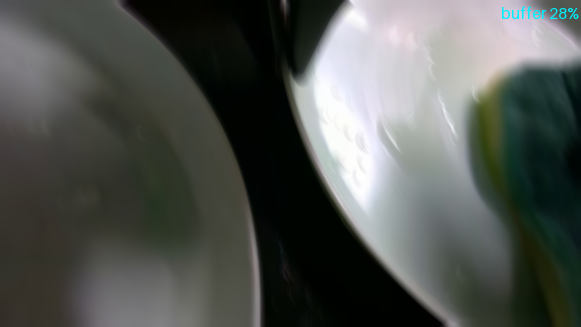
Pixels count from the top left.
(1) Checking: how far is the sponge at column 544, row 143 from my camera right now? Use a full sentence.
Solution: The estimated depth of the sponge at column 544, row 143 from the camera is 111 millimeters.
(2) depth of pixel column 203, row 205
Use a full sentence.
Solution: In this image, the depth of pixel column 203, row 205 is roughly 79 millimeters.
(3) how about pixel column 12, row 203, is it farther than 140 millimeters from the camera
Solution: no
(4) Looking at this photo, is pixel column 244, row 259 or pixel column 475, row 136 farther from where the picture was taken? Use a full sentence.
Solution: Of pixel column 244, row 259 and pixel column 475, row 136, the one sitting further away is pixel column 475, row 136.
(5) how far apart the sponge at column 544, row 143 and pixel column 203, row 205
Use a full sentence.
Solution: A straight line from the sponge at column 544, row 143 to pixel column 203, row 205 would be 125 millimeters long.
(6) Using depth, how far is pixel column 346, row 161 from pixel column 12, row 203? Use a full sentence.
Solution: A straight line from pixel column 346, row 161 to pixel column 12, row 203 would be 90 millimeters long.
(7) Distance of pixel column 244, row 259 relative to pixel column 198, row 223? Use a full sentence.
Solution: The estimated distance from pixel column 244, row 259 to pixel column 198, row 223 is 16 millimeters.
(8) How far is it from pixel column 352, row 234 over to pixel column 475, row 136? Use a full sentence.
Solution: The 3D distance between pixel column 352, row 234 and pixel column 475, row 136 comes to 67 millimeters.
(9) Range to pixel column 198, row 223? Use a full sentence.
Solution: The camera sees pixel column 198, row 223 at a depth of 78 millimeters.
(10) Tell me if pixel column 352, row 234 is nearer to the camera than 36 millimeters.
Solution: no
